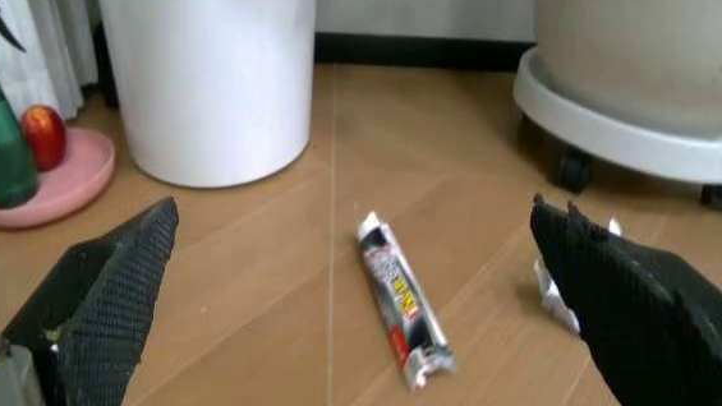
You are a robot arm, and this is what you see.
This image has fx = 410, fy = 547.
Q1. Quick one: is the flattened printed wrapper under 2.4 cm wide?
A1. Nope.

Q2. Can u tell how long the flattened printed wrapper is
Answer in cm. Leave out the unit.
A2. 19.3

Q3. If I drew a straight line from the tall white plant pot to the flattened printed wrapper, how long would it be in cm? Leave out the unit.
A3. 37.9

